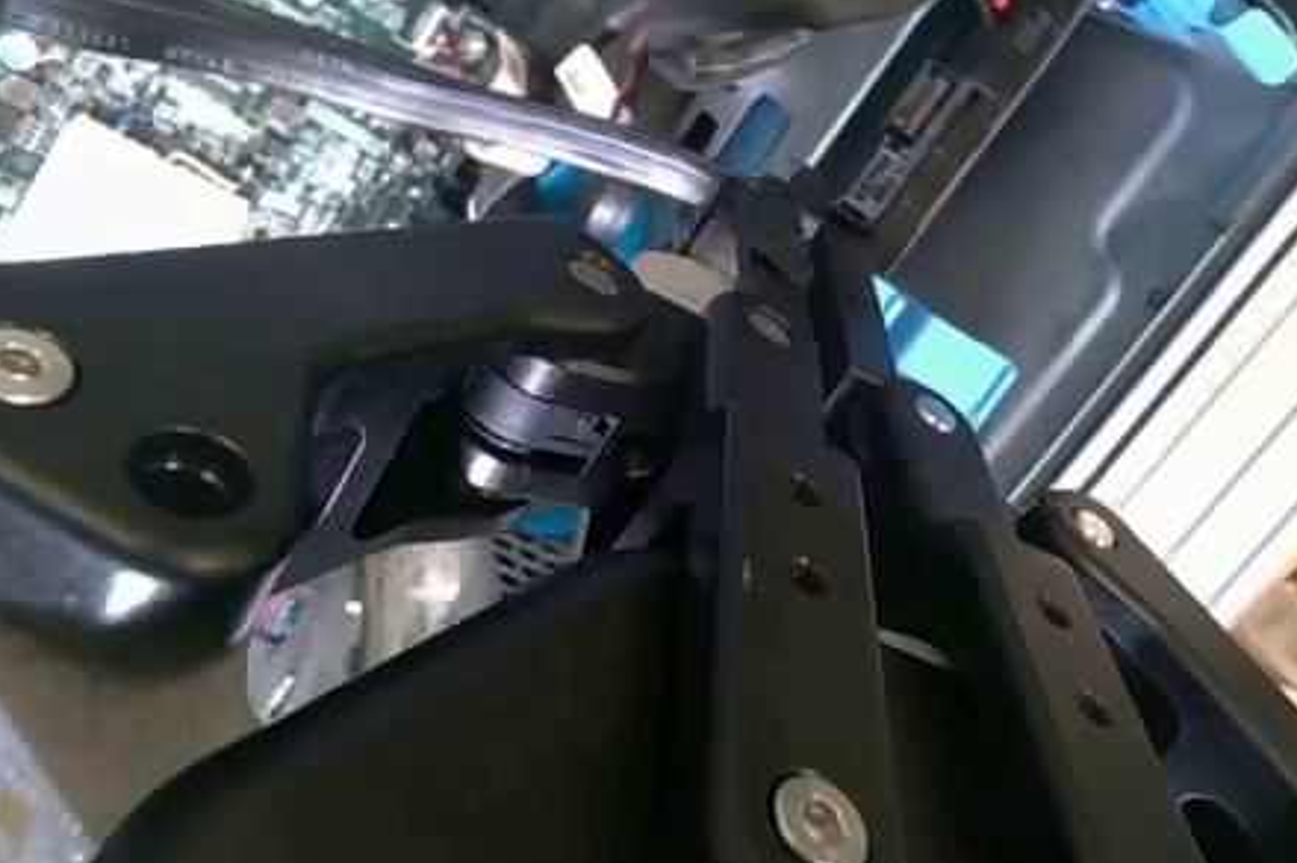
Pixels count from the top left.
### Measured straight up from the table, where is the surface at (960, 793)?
264 millimeters

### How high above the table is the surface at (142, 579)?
256 millimeters

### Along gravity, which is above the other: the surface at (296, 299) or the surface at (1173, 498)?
the surface at (296, 299)

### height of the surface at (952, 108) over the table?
144 millimeters

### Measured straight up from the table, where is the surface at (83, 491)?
252 millimeters

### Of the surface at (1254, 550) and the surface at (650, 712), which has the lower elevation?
the surface at (1254, 550)

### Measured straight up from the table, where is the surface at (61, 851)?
265 millimeters

